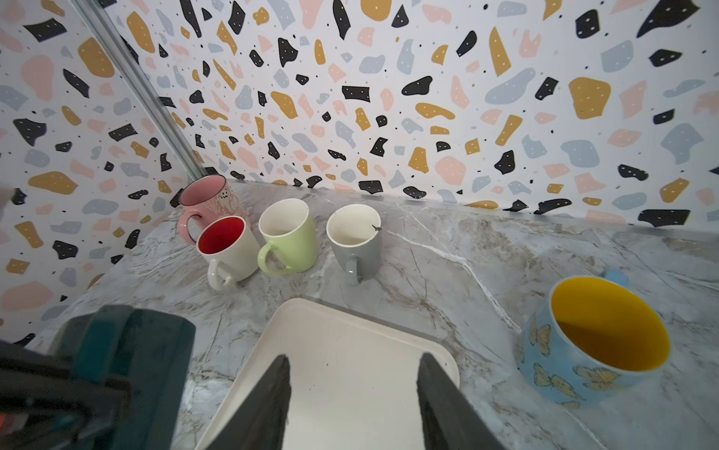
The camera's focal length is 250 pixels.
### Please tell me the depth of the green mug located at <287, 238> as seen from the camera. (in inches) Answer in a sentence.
The camera sees the green mug located at <287, 238> at a depth of 15.0in.

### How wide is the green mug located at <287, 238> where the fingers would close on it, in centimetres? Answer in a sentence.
Width-wise, the green mug located at <287, 238> comes in at 8.6cm.

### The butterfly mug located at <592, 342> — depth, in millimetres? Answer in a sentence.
The z-distance from the camera to the butterfly mug located at <592, 342> is 277mm.

